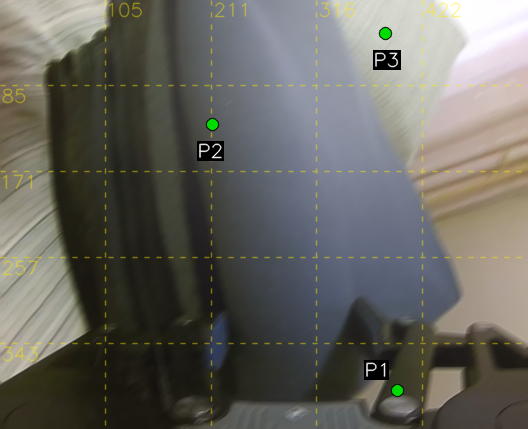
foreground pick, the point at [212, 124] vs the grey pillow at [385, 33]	The point at [212, 124]
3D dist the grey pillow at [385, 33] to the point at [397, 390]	28.0 inches
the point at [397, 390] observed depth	2.3 inches
